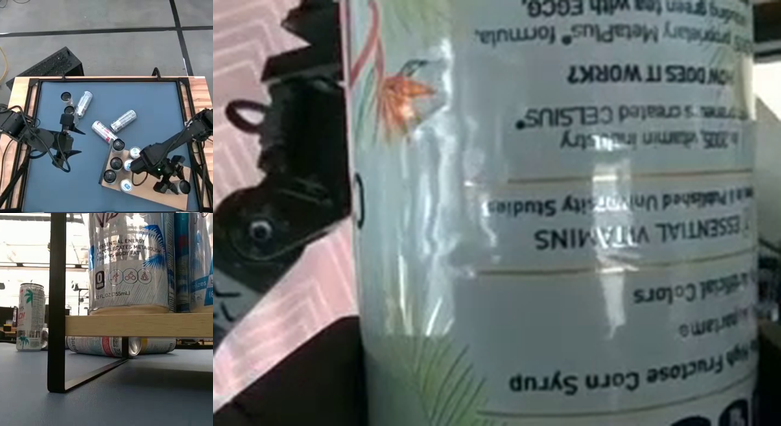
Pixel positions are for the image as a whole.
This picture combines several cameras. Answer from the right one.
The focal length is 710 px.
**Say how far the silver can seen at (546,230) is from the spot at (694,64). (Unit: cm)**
2.6 centimetres

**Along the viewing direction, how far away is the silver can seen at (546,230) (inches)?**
3.1 inches

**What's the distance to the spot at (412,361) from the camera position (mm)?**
83 millimetres

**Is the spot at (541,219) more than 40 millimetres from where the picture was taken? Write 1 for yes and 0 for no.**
1

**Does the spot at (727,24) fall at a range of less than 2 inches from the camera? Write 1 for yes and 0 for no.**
0

